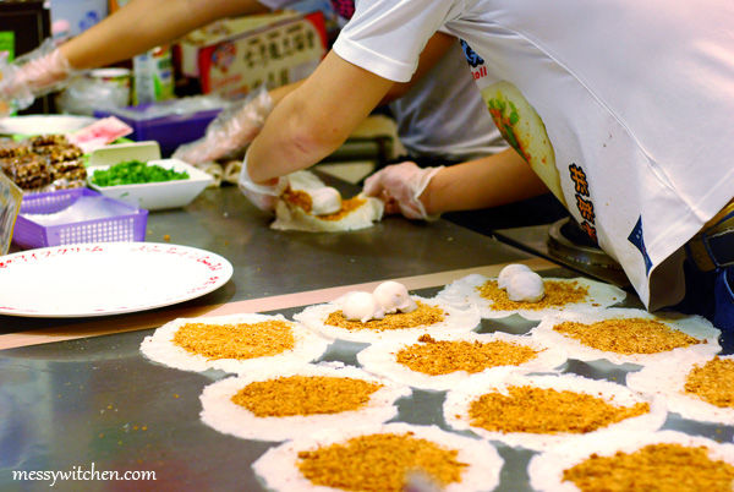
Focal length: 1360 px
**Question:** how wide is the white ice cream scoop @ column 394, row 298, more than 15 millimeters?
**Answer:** Yes

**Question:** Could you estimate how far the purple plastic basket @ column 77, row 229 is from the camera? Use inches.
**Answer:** Approximately 64.7 inches.

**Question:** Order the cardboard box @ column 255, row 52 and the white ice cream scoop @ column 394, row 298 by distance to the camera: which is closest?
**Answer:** The white ice cream scoop.

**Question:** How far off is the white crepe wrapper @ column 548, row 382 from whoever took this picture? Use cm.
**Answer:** 130.7 centimeters from the camera.

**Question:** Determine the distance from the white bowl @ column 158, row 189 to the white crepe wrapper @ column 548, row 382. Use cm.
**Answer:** ~76.3 centimeters

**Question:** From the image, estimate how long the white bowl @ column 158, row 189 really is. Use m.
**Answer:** Somewhere around 0.169 meters.

